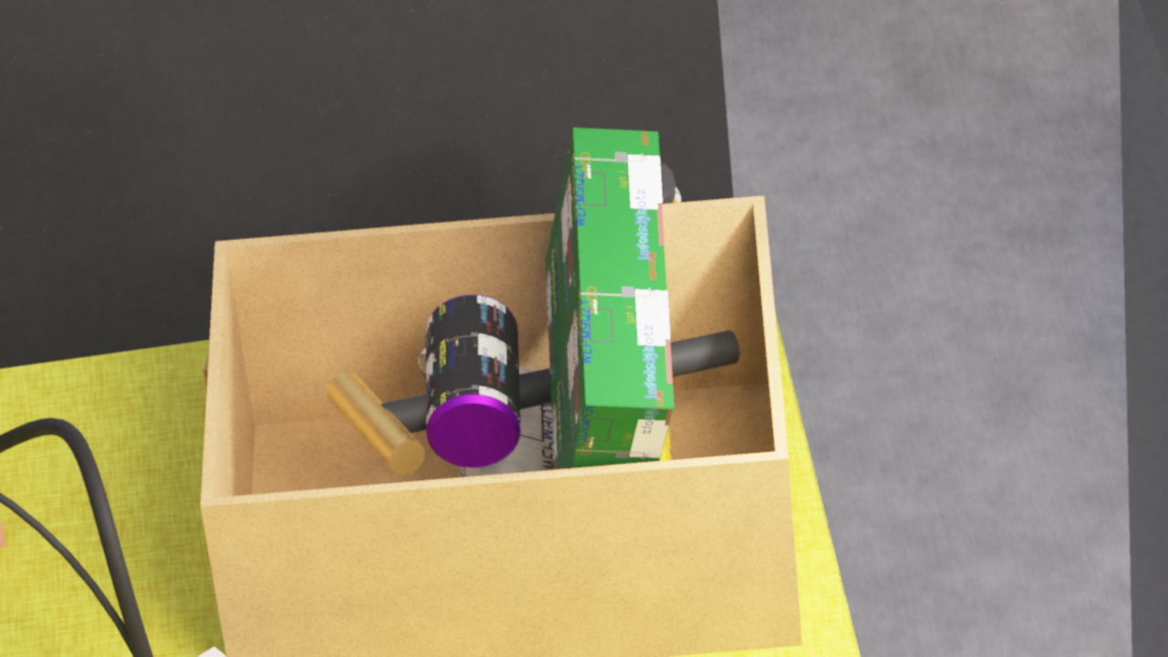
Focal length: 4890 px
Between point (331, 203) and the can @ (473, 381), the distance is 0.7 m.
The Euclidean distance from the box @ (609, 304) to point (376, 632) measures 0.3 m.
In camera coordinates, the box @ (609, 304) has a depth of 3.3 m.
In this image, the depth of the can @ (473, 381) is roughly 3.4 m.
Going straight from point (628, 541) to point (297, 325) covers 0.4 m.
